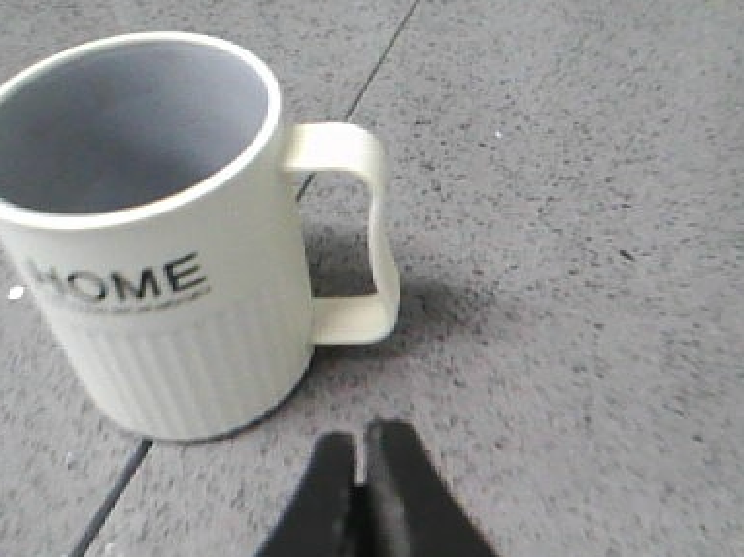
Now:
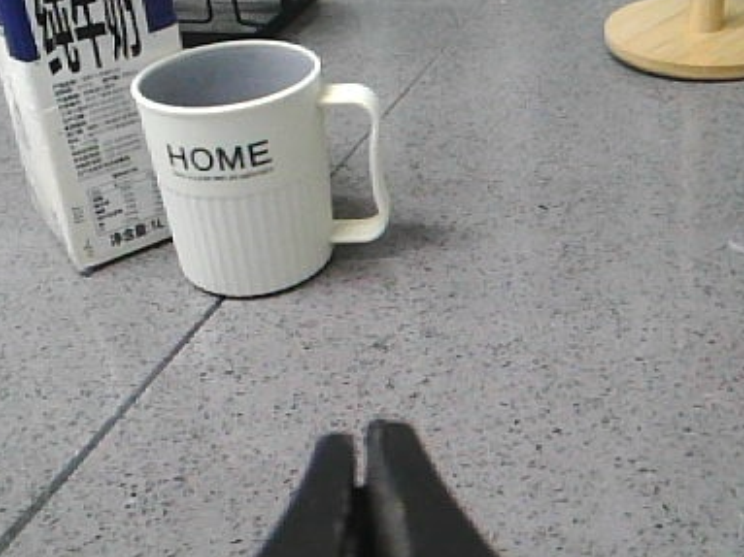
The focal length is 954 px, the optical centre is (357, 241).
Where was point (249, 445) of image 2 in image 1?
out of view
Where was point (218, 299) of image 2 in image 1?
[143, 445]
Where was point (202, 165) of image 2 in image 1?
[91, 294]
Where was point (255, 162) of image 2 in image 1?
[178, 285]
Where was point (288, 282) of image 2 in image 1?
[249, 416]
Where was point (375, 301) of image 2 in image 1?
hidden
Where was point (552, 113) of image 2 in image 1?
[622, 62]
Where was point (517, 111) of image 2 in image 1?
[571, 57]
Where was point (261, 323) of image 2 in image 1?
[207, 501]
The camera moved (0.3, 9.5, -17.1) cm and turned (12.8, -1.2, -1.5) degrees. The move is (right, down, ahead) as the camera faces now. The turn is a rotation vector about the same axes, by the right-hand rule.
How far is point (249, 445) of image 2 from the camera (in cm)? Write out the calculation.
In image 1: out of view, so can't triangulate
Depth ≈ 35.6 cm
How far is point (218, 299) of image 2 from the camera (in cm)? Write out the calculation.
In image 1: (143, 445)
Lens distortion: small
With the camera's turn undone = (143, 445) rotated by (-12.8, 1.2, 1.5) degrees = (140, 676)
Disparity in y = 676 - 299 = 377 px
Pixels from centre = 676 - 241 = 435 px
Depth = (focal length × move down - pixels from centre × move ahead) / disparity = (954 × 9.5 - 435 × (-17.1)) / 377 = (9063 - (-7438.5)) / 377 = 16501.5 / 377 = 43.8 cm
